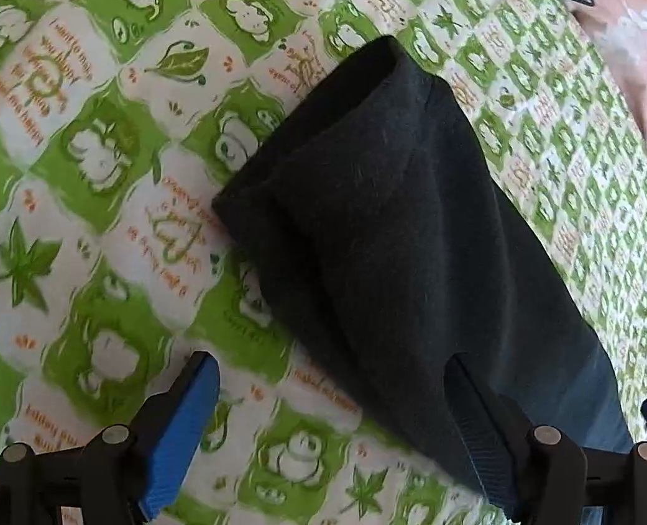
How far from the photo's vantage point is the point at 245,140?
5.56 inches

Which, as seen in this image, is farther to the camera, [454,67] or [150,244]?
[454,67]

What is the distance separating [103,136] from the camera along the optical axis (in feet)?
0.362

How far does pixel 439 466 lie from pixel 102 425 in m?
0.155

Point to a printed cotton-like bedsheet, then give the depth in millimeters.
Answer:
[28, 150], 91 millimeters

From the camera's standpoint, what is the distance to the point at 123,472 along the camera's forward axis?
0.209 ft

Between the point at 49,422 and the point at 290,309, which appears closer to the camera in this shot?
the point at 49,422

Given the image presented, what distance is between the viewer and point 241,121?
141mm

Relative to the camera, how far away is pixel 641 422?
38.1cm

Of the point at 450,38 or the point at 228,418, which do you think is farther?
the point at 450,38

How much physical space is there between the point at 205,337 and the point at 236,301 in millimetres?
17

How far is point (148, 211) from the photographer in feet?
0.387

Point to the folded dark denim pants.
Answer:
(401, 236)

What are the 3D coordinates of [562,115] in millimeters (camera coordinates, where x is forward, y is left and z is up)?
(298, -231, 142)

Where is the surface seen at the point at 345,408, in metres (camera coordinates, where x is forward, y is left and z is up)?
(0.147, -0.009, -0.059)

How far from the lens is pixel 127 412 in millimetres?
103

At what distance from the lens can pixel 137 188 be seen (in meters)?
0.117

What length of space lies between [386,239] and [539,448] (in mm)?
85

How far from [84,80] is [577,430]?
1.187 feet
